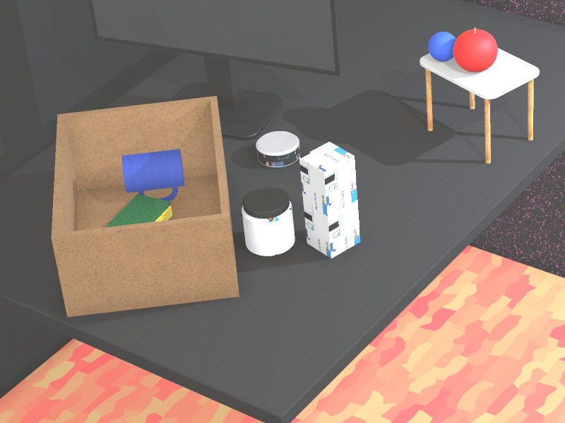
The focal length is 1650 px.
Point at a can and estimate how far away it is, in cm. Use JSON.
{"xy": [278, 149], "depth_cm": 318.2}
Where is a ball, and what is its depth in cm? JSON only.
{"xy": [441, 46], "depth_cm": 312.2}
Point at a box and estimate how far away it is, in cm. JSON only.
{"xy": [330, 199], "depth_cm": 287.1}
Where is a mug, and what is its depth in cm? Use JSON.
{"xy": [153, 172], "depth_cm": 304.9}
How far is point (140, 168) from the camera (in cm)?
304.8
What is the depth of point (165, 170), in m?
3.049
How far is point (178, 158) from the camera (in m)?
3.053
